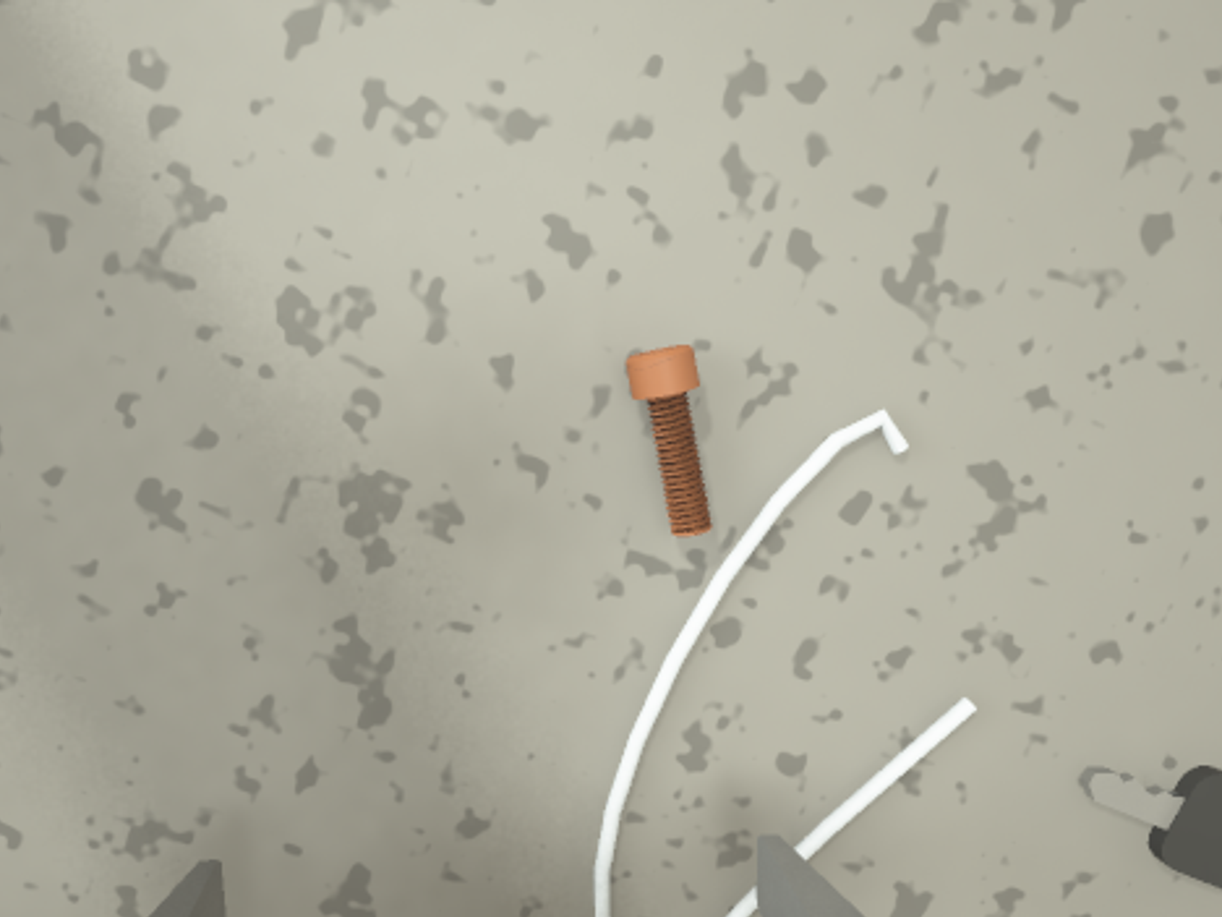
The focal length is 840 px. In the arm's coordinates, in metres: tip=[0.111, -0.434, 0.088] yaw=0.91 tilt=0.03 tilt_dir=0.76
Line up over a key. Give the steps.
Key: at (1199, 821)
Going straight down, the gripper lands at: (486, 801)
Offset right in the image ≈ 0.150 m
Offset up in the image ≈ -0.012 m
Image right, in the arm's axes = (cos(yaw), sin(yaw)) = (cos(0.91), sin(0.91)) = (0.614, 0.790)
Image up, in the arm's axes = (-sin(yaw), cos(yaw)) = (-0.790, 0.614)
Move = offset right × image right + offset up × image up = 0.150 × (0.614, 0.790) + (-0.012) × (-0.790, 0.614) = (0.102, 0.111) m
Target = tip + move = (0.111, -0.434) + (0.102, 0.111) = (0.213, -0.323) m
Length of the move = √(0.102² + 0.111²) = 0.151 m
Lined up to begin with (within 0.02 m)? 0.151 ≥ 0.02, so no
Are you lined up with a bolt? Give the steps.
Bolt: at (674, 432)
Going straight down, the gripper lands at: (486, 801)
Offset right in the image ≈ 0.036 m
Offset up in the image ≈ 0.076 m
Image right, in the arm's axes = (cos(yaw), sin(yaw)) = (cos(0.91), sin(0.91)) = (0.614, 0.790)
Image up, in the arm's axes = (-sin(yaw), cos(yaw)) = (-0.790, 0.614)
Move = offset right × image right + offset up × image up = 0.036 × (0.614, 0.790) + 0.076 × (-0.790, 0.614) = (-0.038, 0.075) m
Target = tip + move = (0.111, -0.434) + (-0.038, 0.075) = (0.073, -0.359) m
Length of the move = √((-0.038)² + 0.075²) = 0.084 m
Lined up (within 0.02 m)? 0.084 ≥ 0.02, so no
